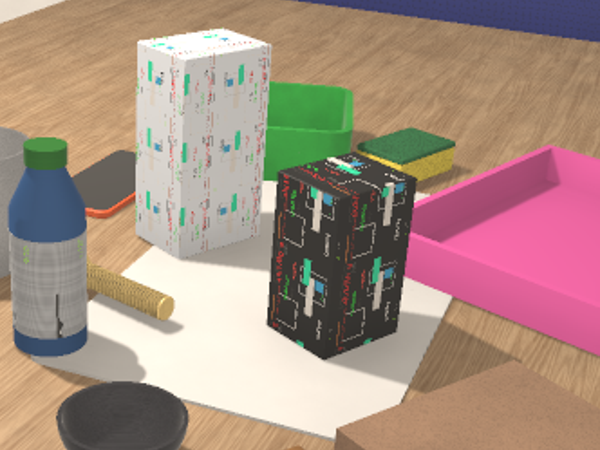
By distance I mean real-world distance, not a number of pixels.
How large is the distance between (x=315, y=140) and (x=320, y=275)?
343 mm

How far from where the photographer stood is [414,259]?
930 mm

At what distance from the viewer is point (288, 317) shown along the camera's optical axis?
2.694 ft

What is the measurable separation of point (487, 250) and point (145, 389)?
16.15 inches

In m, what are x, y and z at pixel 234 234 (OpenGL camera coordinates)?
(-0.058, -0.008, -0.974)

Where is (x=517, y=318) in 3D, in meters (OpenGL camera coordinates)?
(0.170, -0.074, -0.880)

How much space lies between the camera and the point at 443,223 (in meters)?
1.03

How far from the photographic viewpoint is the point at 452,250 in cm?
90.7

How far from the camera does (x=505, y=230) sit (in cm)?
104.2

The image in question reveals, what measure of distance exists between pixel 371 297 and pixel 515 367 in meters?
0.11

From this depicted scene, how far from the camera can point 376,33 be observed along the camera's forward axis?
173.4 cm

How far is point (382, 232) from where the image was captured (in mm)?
795

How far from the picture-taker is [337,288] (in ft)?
2.57

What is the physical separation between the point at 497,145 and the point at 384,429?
0.65 metres
